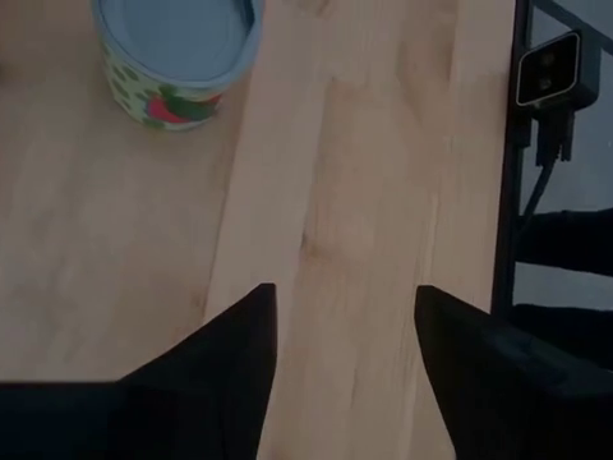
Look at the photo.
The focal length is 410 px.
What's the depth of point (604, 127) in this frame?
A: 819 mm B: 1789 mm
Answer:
B: 1789 mm
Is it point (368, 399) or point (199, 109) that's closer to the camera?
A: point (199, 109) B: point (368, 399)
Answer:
A: point (199, 109)
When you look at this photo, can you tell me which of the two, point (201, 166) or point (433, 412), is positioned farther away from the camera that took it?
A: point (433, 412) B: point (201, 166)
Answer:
A: point (433, 412)
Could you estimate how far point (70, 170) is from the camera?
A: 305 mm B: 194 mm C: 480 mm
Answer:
B: 194 mm
